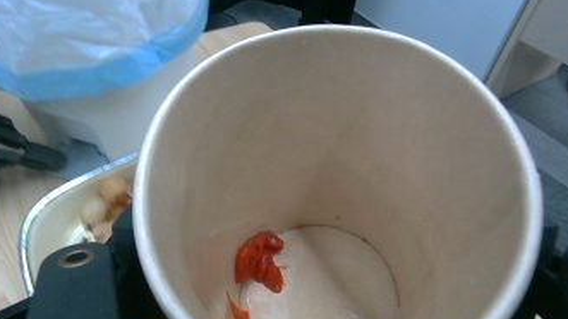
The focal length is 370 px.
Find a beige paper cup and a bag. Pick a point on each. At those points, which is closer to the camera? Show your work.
Beige paper cup: at (332, 127), depth ≈ 12.5 cm
Bag: at (66, 23), depth ≈ 27.9 cm
Depths: 12.5 < 27.9
Closer: beige paper cup
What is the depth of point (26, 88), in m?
0.309
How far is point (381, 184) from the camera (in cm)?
13.4
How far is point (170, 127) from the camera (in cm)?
7.9
